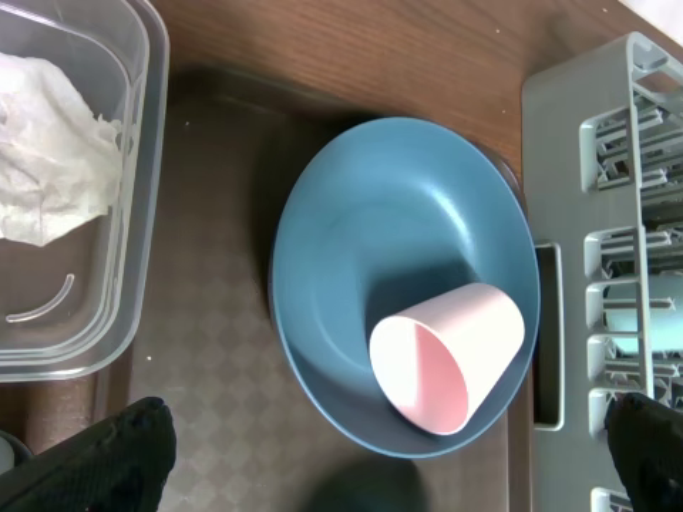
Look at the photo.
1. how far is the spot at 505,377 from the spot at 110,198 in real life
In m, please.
0.253
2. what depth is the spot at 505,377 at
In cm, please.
30.2
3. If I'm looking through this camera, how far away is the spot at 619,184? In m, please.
0.329
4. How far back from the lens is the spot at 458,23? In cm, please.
38.9
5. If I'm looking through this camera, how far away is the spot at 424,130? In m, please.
0.292
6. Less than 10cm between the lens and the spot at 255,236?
Nope.
